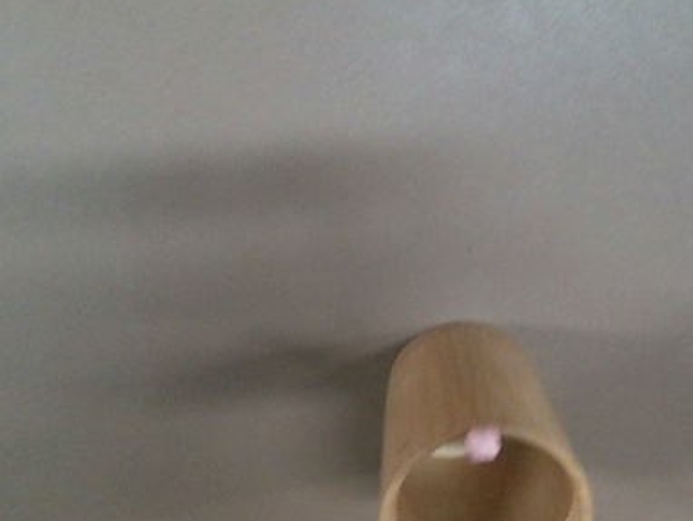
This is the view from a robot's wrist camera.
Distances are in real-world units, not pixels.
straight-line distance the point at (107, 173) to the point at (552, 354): 25.1 cm
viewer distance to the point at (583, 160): 34.7 cm
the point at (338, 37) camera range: 34.4 cm
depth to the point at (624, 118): 34.0 cm
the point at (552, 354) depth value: 37.3 cm
